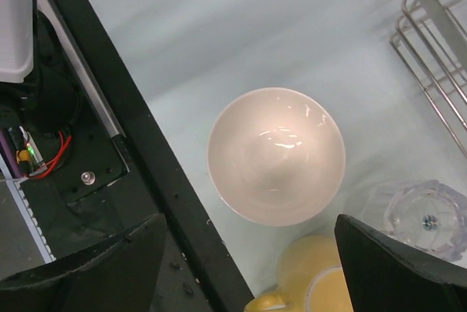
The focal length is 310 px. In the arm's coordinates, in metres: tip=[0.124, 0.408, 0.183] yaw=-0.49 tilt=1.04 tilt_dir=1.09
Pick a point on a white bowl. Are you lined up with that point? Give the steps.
White bowl: at (277, 153)
Where the gripper would land if lowered vertically: (258, 224)
Offset right in the image ≈ 0.021 m
Offset up in the image ≈ 0.073 m
Image right, in the arm's axes = (cos(yaw), sin(yaw)) = (cos(-0.49), sin(-0.49)) = (0.882, -0.471)
Image up, in the arm's axes = (-sin(yaw), cos(yaw)) = (0.471, 0.882)
Move = offset right × image right + offset up × image up = 0.021 × (0.882, -0.471) + 0.073 × (0.471, 0.882) = (0.053, 0.054) m
New position = tip + move = (0.124, 0.408) + (0.053, 0.054) = (0.177, 0.462) m
Distance to move = √(0.053² + 0.054²) = 0.076 m
Lined up (within 0.02 m)? 0.076 ≥ 0.02, so no
